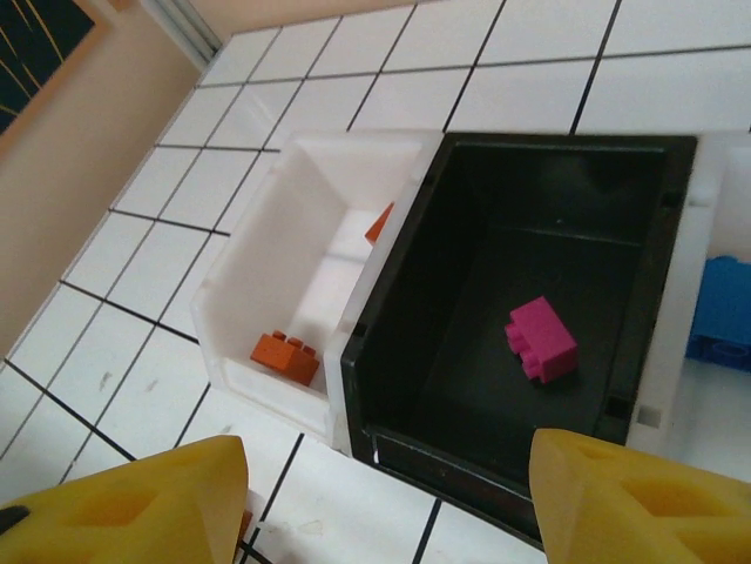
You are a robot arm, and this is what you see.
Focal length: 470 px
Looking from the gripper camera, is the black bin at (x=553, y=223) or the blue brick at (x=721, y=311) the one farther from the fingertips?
the black bin
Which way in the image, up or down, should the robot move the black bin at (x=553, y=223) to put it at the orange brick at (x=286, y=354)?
down
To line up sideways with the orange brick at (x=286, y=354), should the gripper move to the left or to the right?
left
